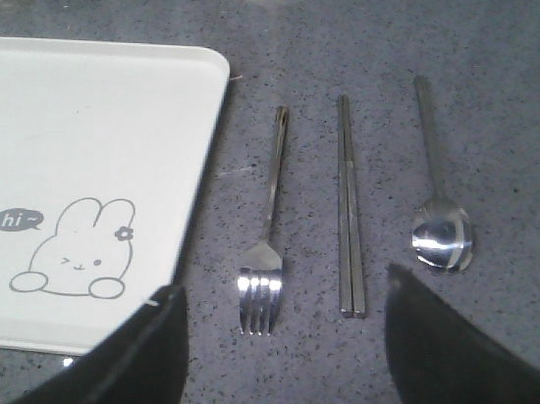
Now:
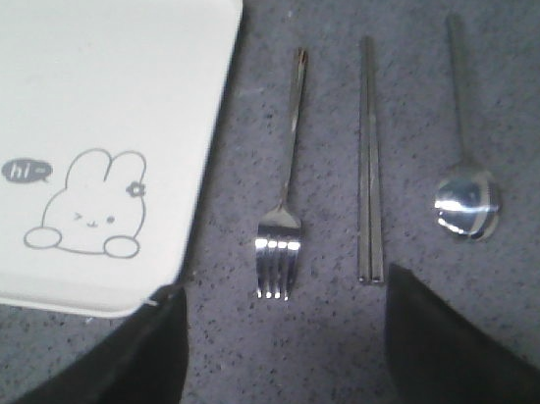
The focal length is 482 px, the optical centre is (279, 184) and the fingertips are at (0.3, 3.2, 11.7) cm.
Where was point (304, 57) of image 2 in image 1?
[285, 115]
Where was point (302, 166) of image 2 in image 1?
[284, 209]
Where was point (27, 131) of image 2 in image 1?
[21, 184]
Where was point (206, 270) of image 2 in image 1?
[189, 308]
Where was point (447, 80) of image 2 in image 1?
[417, 131]
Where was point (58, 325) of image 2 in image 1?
[35, 367]
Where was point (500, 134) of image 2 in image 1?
[469, 177]
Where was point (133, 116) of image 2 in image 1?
[124, 167]
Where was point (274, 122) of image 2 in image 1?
[257, 170]
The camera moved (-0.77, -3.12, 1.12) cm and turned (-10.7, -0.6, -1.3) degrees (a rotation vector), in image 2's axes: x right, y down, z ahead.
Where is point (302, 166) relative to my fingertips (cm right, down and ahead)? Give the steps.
In image 1: (284, 209)
Lens distortion: small
Corrected for the turn = (284, 209) rotated by (10.7, 0.6, 1.3) degrees = (290, 119)
Shift in y = 119 - 166 = -47 px
Pixels from centre = 119 - 184 = -65 px
Depth = (focal length * move down - pixels from centre * move ahead) / shift = (482 * (-3.12) - (-65) * 1.12) / (-47) = (-1503.84 - (-72.8)) / (-47) = -1431.04 / (-47) = 30.4 cm
Right of the camera = (x - centre x) * depth / focal length = (302 - 279) * 30.4 / 482 = 1.5 cm
Down from the camera = (y - centre y) * depth / focal length = (166 - 184) * 30.4 / 482 = -1.1 cm
From the fingertips = (right, down, depth) - fingertips = (1.5, -1.1, 30.4) - (0.3, 3.2, 11.7) = (1.2, -4.3, 18.7) cm
Is that point where the fingertips would close? no
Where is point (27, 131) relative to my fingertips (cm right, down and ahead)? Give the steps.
In image 1: (21, 184)
Lens distortion: small
Corrected for the turn = (21, 184) rotated by (10.7, 0.6, 1.3) degrees = (24, 87)
Shift in y = 87 - 131 = -44 px
Pixels from centre = 87 - 184 = -97 px
Depth = (focal length * move down - pixels from centre * move ahead) / shift = (482 * (-3.12) - (-97) * 1.12) / (-44) = (-1503.84 - (-108.64)) / (-44) = -1395.2 / (-44) = 31.7 cm
Right of the camera = (x - centre x) * depth / focal length = (27 - 279) * 31.7 / 482 = -16.6 cm
Down from the camera = (y - centre y) * depth / focal length = (131 - 184) * 31.7 / 482 = -3.5 cm
From the fingertips = (right, down, depth) - fingertips = (-16.6, -3.5, 31.7) - (0.3, 3.2, 11.7) = (-16.9, -6.7, 20.0) cm
Is that point where the fingertips would close? no
